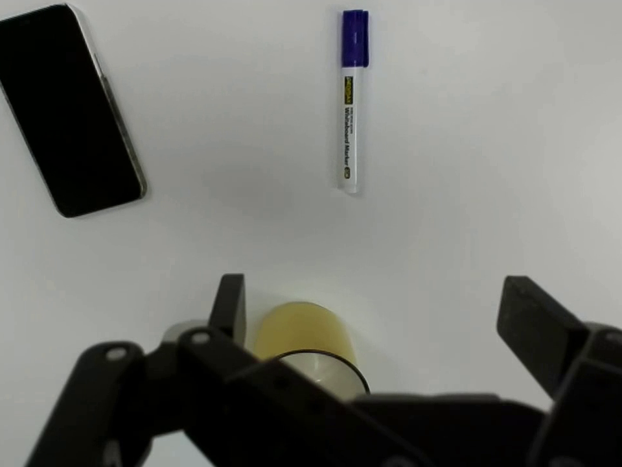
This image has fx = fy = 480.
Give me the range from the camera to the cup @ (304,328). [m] 0.369 m.
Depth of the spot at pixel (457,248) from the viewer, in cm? 41.3 cm.
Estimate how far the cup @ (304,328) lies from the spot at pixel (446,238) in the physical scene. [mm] 144 mm.
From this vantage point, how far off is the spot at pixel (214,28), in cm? 34.1 cm.
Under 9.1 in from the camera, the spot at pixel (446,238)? Nope.
